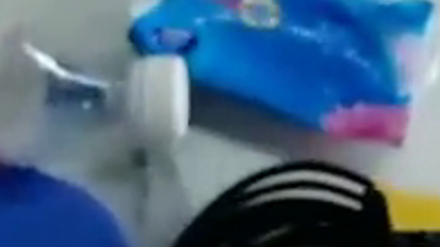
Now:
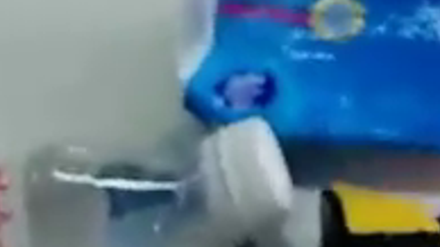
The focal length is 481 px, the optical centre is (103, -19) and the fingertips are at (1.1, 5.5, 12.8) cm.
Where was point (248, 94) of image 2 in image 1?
[176, 42]
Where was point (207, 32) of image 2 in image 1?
out of view
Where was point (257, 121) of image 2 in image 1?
[178, 63]
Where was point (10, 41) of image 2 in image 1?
out of view
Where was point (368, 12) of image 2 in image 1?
[284, 16]
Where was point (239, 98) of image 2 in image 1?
[168, 43]
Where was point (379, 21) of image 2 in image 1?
[290, 24]
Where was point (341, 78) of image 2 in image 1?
[248, 53]
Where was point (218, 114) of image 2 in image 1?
[150, 49]
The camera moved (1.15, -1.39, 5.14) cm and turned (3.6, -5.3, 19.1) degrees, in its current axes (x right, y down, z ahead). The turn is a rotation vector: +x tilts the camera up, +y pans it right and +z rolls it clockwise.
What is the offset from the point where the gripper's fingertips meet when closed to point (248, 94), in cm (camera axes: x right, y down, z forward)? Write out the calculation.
Match in image 1: (176, 42)
Lens distortion: too large to triangulate
Depth: about 14.9 cm
Right of the camera: about 4.7 cm
Down from the camera: about 3.7 cm
Offset = (right, down, depth) - fingertips = (4.7, 3.7, 14.9) - (1.1, 5.5, 12.8) = (3.6, -1.8, 2.1) cm
Would the fingertips close on that exact spot? no
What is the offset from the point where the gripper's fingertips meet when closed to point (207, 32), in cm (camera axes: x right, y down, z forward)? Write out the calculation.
Match in image 1: out of view, so can't triangulate
Depth: about 16.7 cm
Right of the camera = (x - centre x) * depth / focal length = (207 - 103) * 16.7 / 481 = 3.6 cm
Down from the camera = (y - centre y) * depth / focal length = (32 - (-19)) * 16.7 / 481 = 1.8 cm
Offset = (right, down, depth) - fingertips = (3.6, 1.8, 16.7) - (1.1, 5.5, 12.8) = (2.5, -3.7, 3.9) cm
Would the fingertips close on that exact spot? no
